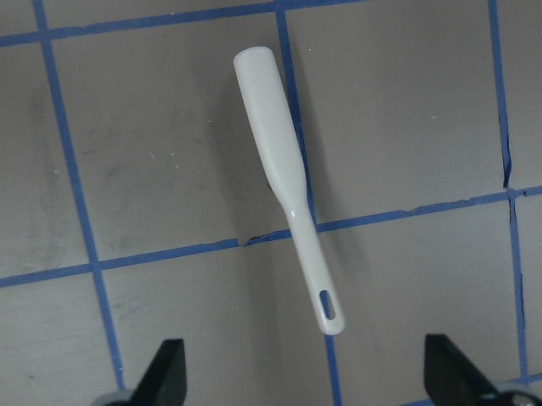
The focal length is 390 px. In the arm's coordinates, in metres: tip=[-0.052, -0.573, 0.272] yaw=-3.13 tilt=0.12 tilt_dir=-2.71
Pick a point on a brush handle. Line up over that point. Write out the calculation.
Brush handle: pixel (266, 105)
Spot straight below the gripper: (258, 244)
Error right in the image ≈ 0.007 m
Error up in the image ≈ 0.139 m
Image right, in the arm's axes = (cos(yaw), sin(yaw)) = (cos(-3.13), sin(-3.13)) = (-1.000, -0.012)
Image up, in the arm's axes = (-sin(yaw), cos(yaw)) = (0.012, -1.000)
Move = error right · image right + error up · image up = 0.007 · (-1.000, -0.012) + 0.139 · (0.012, -1.000) = (-0.005, -0.139) m
Goal = tip + move = (-0.052, -0.573) + (-0.005, -0.139) = (-0.057, -0.712) m
Distance to move = √((-0.005)² + (-0.139)²) = 0.139 m
Lined up before the move (within 0.02 m)? 0.139 ≥ 0.02, so no
